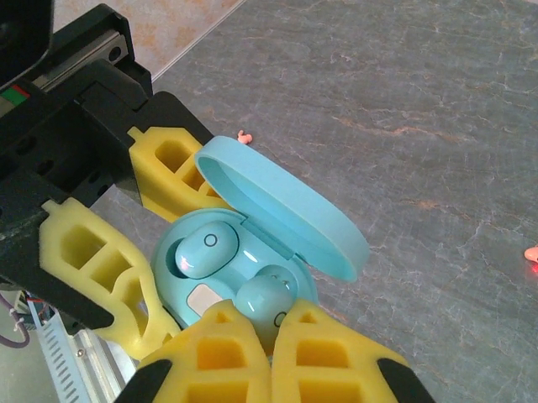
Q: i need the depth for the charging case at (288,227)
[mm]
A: 116 mm or so.
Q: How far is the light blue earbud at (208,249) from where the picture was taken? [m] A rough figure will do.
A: Looks like 0.10 m.
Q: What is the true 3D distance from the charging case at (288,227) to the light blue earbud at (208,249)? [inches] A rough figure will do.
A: roughly 1 in
